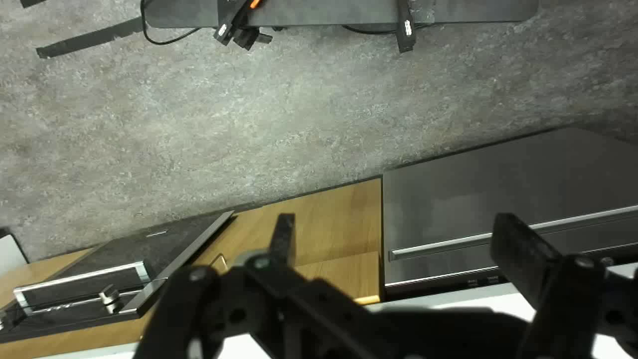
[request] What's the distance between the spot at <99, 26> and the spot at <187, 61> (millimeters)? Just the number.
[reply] 357
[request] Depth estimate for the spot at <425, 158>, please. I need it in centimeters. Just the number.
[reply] 134.8
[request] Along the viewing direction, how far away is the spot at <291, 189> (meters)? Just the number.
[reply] 1.461
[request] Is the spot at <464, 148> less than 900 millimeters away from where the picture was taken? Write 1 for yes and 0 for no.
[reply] 0
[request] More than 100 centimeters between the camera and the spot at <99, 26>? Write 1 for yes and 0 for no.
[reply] 1
